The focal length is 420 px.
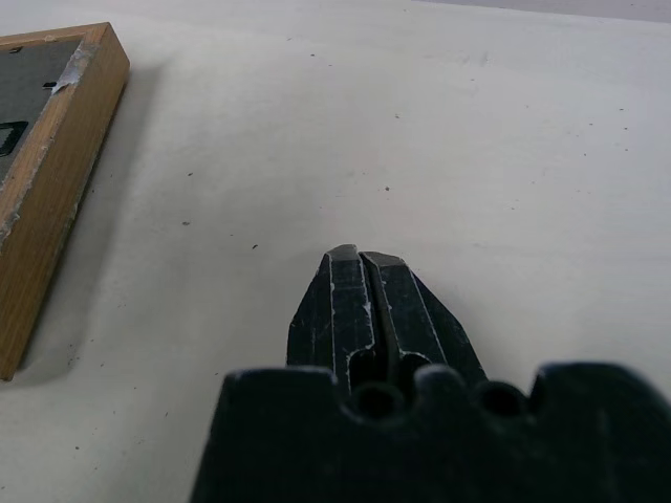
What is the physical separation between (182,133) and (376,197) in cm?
8.6

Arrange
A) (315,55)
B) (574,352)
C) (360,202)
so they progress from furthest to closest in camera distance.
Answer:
(315,55) → (360,202) → (574,352)

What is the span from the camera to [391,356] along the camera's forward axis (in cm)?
6.5

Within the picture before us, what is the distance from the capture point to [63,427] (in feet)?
0.326

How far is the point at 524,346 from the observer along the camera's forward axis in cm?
10.1

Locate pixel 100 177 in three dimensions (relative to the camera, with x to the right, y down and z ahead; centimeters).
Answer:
(-8.7, -2.8, 15.5)

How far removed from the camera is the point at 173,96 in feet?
0.599

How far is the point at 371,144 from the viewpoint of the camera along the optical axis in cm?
15.3

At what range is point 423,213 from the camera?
130 mm

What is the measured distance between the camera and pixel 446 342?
6.7 cm

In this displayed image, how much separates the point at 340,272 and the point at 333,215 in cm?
5.3

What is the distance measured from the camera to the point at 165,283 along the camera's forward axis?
0.403 feet

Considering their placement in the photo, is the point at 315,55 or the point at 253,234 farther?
the point at 315,55

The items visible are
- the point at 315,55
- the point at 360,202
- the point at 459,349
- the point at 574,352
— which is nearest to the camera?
the point at 459,349

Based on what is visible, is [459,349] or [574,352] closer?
[459,349]

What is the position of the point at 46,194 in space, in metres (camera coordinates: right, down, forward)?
(-0.088, -0.018, 0.128)

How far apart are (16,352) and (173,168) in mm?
78

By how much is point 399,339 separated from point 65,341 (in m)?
0.095

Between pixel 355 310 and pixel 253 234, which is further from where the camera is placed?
pixel 253 234

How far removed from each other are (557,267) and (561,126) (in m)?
0.068

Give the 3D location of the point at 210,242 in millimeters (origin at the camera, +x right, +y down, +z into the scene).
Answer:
(-38, -3, 131)

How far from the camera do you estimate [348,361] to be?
6.3cm
